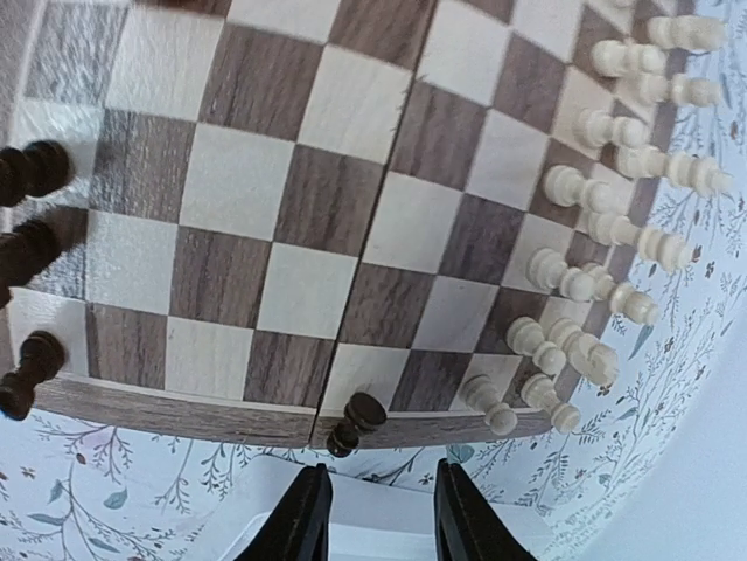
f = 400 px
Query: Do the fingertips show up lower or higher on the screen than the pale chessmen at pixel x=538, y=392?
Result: lower
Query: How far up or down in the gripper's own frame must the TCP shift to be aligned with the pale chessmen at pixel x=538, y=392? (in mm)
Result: down: 35 millimeters
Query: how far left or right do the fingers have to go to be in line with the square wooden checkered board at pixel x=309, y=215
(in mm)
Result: left: 21 millimeters
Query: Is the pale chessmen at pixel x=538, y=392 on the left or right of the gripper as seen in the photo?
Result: right
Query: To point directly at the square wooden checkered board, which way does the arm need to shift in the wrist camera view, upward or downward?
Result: up
